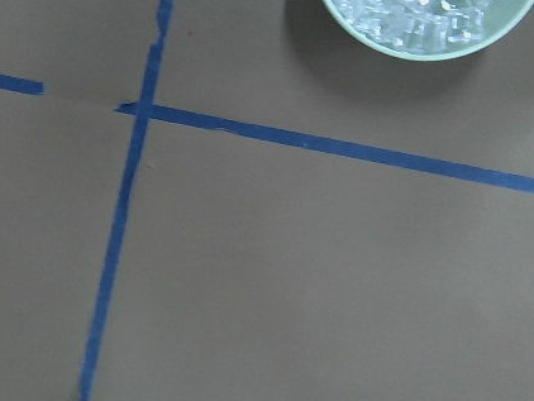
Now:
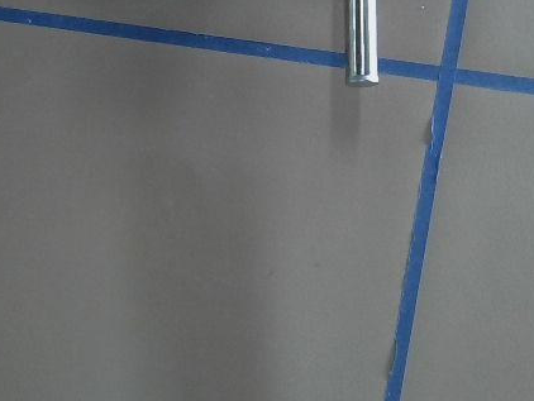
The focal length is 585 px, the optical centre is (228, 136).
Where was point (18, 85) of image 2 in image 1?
[288, 210]
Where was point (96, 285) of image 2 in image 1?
out of view
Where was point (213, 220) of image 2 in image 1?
[493, 362]
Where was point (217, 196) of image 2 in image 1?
[498, 337]
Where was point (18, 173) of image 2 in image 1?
[284, 303]
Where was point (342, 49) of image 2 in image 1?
out of view
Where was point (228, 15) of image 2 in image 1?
[519, 153]
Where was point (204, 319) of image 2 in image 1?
out of view
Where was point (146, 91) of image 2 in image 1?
[427, 225]
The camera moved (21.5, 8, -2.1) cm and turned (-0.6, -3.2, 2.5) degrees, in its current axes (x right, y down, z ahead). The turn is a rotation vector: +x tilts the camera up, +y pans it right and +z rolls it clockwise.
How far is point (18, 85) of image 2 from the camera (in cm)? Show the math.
Same point in image 1: (288, 210)
Lens distortion: small
Corrected for the turn = (288, 210) rotated by (0.6, 3.2, -2.5) degrees = (324, 201)
Disparity in x = 324 − 18 = 306 px
Pixels from centre = 324 − 228 = 96 px
Depth = (focal length × move right − pixels from centre × move ahead) ÷ disparity = (585 × 21.5 − 96 × (-2.1)) ÷ 306 = (12577.5 − (-201.6)) ÷ 306 = 12779.1 ÷ 306 = 41.8 cm
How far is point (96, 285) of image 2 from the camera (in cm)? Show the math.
Same point in image 1: out of view, so can't triangulate
Depth by eye ≈ 41.2 cm
